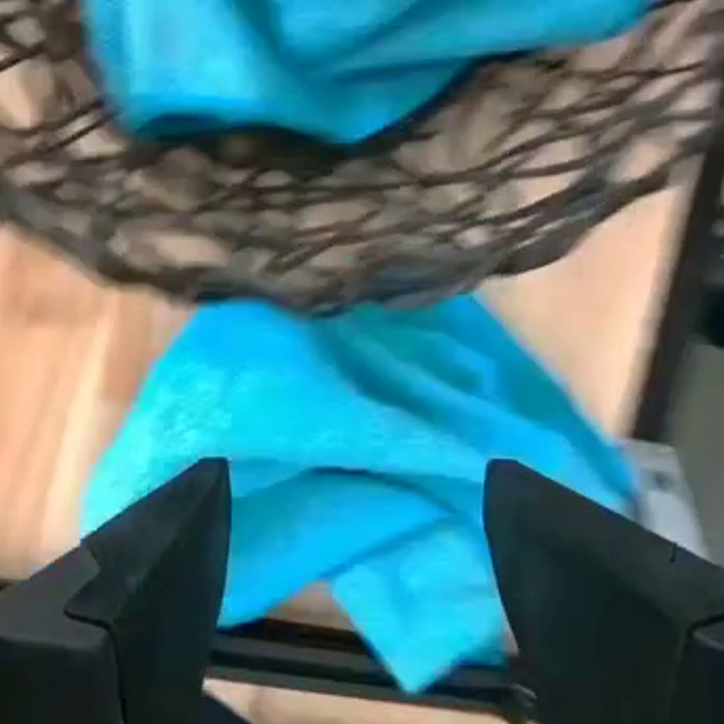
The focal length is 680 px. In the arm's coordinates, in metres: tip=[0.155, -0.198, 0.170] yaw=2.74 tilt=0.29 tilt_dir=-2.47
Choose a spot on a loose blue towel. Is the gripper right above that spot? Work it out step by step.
Loose blue towel: pixel (342, 447)
Spot straight below the gripper: (281, 396)
Offset right in the image ~ 0.021 m
Offset up in the image ~ -0.018 m
Image right, in the arm's axes = (cos(yaw), sin(yaw)) = (cos(2.74), sin(2.74)) = (-0.920, 0.391)
Image up, in the arm's axes = (-sin(yaw), cos(yaw)) = (-0.391, -0.920)
Move = offset right * image right + offset up * image up = 0.021 * (-0.920, 0.391) + (-0.018) * (-0.391, -0.920) = (-0.012, 0.025) m
New position = tip + move = (0.155, -0.198) + (-0.012, 0.025) = (0.143, -0.173) m
Distance to move = sqrt((-0.012)**2 + 0.025**2) = 0.028 m
Lined up (within 0.02 m)? 0.028 >= 0.02, so no
